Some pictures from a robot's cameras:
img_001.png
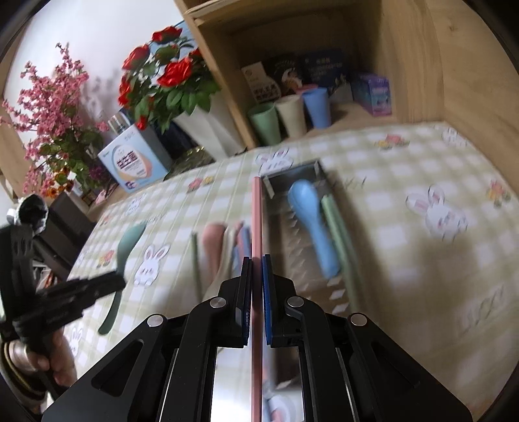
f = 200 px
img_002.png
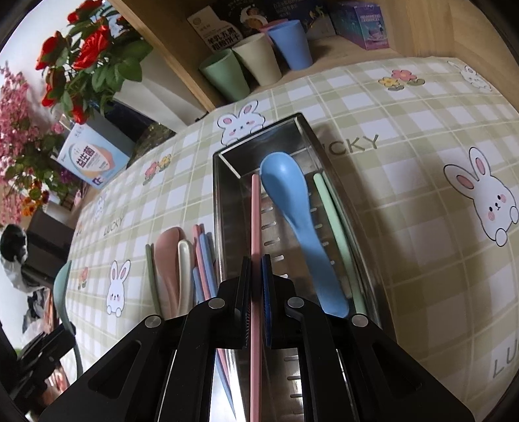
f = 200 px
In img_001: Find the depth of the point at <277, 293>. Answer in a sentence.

The estimated depth of the point at <277, 293> from the camera is 8.9cm.

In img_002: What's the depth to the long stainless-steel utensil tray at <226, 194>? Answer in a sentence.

The long stainless-steel utensil tray at <226, 194> lies at roughly 17.8cm from the camera.

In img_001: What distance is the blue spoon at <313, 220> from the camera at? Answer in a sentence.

The blue spoon at <313, 220> appears at a camera distance of 24.6cm.

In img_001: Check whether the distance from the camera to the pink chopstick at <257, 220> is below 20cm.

yep

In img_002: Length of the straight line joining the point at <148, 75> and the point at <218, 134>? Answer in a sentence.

The straight-line distance between the point at <148, 75> and the point at <218, 134> is 18.5cm.

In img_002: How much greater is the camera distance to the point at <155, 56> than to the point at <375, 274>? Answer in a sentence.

Subtracting the depth of the point at <375, 274> from that of the point at <155, 56> gives 14.4cm.

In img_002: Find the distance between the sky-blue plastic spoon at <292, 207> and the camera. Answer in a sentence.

The camera is separated from the sky-blue plastic spoon at <292, 207> by 15.5cm.

